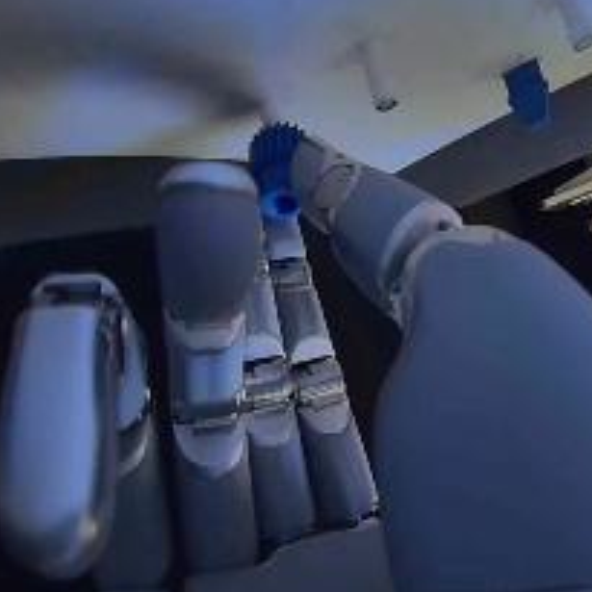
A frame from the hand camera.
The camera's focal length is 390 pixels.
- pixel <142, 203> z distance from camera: 7 inches.
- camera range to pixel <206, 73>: 4 inches.
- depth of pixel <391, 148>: 9 inches.
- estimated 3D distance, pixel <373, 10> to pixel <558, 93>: 7 inches.
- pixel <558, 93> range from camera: 8 inches.
